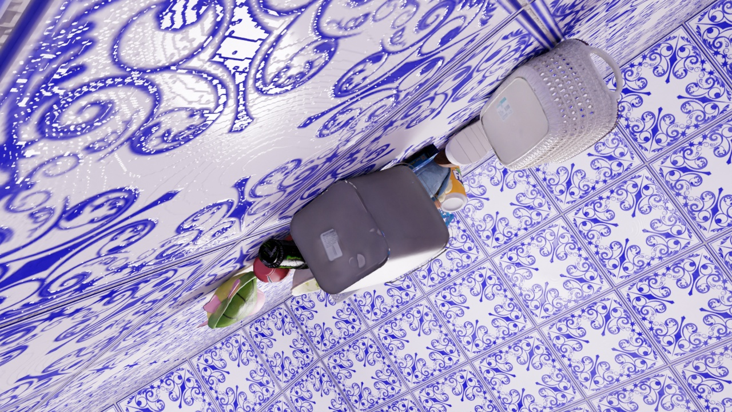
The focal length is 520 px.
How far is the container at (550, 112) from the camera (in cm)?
94.1
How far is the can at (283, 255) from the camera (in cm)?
98.4
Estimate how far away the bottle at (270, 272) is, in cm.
106.1
